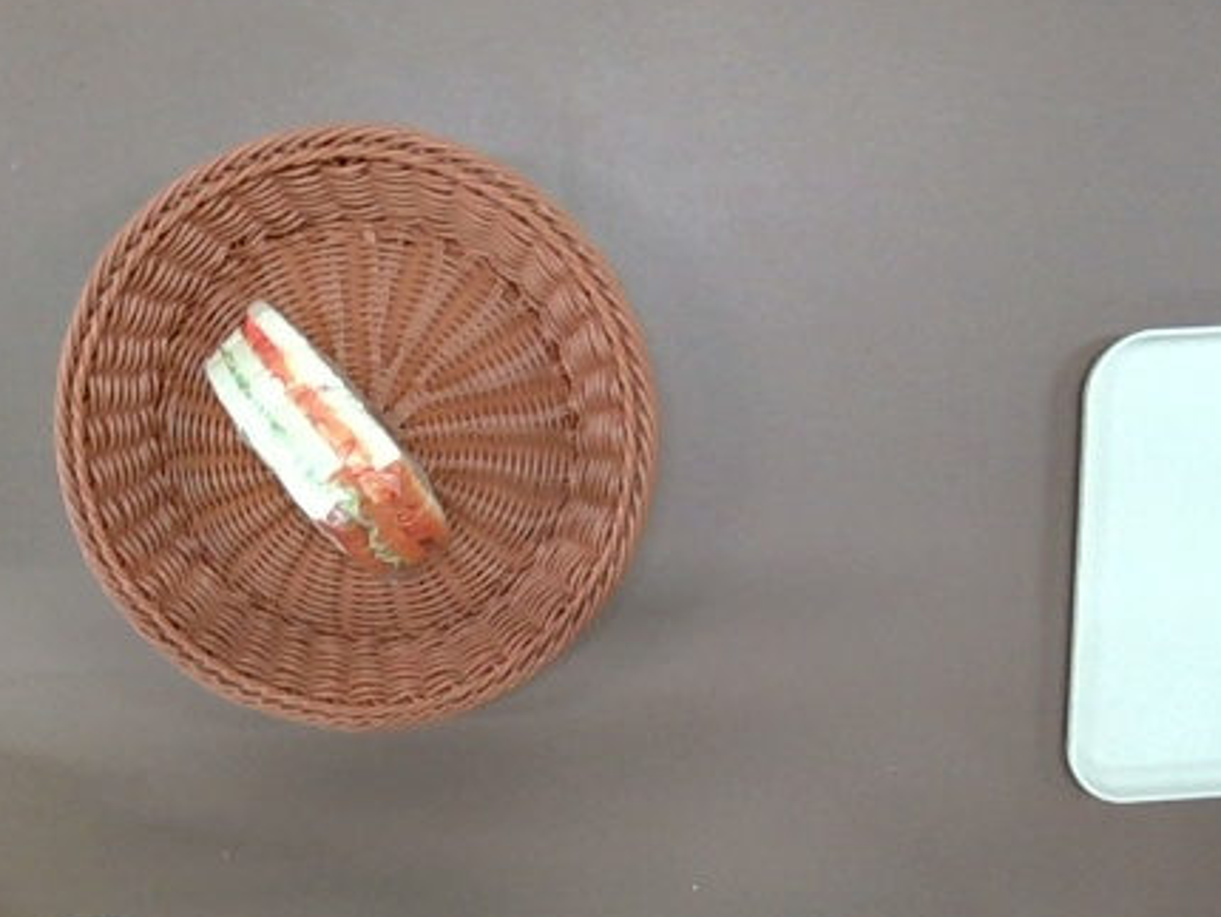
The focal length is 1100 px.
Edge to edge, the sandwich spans 51 millimetres.
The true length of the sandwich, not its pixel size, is 146 millimetres.
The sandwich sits 487 millimetres from the camera.
